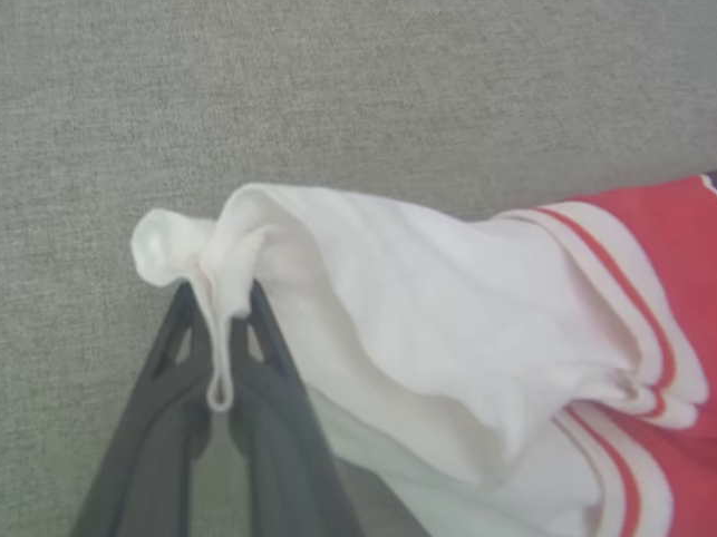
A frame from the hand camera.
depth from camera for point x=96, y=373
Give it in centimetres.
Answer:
12.9
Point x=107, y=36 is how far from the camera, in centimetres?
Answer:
16.9
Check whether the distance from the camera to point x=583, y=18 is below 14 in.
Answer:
yes
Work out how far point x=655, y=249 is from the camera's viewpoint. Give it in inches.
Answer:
7.1
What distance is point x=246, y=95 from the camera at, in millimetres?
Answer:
174
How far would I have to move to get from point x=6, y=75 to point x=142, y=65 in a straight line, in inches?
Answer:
1.7
